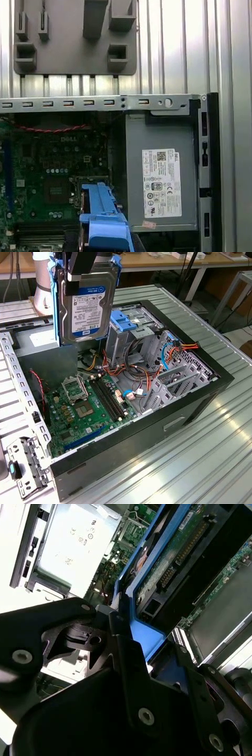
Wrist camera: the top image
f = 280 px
- Compared to 2 in, is the large grey power-supply box at (162, 176) wider? Return a boolean.
- true
- How long do you think the large grey power-supply box at (162, 176) is? No need to be exact. Tell me briefly.
- About 5 in, I think.
- Estimate depth: the large grey power-supply box at (162, 176). No need to be exact. Tell me briefly.
- 12 in from the camera.
